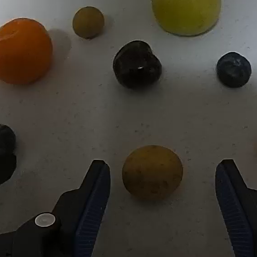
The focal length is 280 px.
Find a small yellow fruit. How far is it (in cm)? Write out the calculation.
Position in the image: (153, 171)
Edge pixels: (121, 173), (183, 173)
Apparent size = 183 − 121 = 62 px
Physical size ≈ 2.8 cm
Distance = focal length × physical size ÷ apparent size = 280 × 2.8 ÷ 62 = 12.6 cm
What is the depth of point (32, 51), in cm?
15.7
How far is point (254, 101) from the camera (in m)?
0.161
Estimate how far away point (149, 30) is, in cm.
20.0
